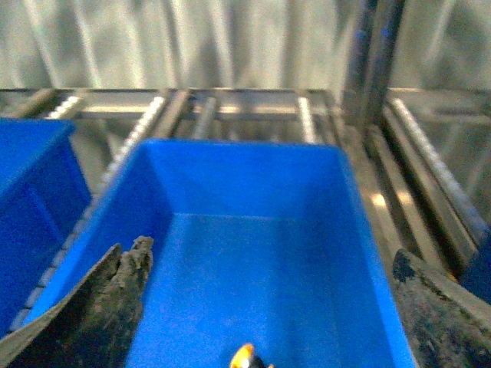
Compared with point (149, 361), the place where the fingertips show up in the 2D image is higher.
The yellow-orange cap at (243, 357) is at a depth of 38 cm.
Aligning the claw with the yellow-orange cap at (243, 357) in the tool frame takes 1 cm to the left and 31 cm down.
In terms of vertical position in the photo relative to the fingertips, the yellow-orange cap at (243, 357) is further down.
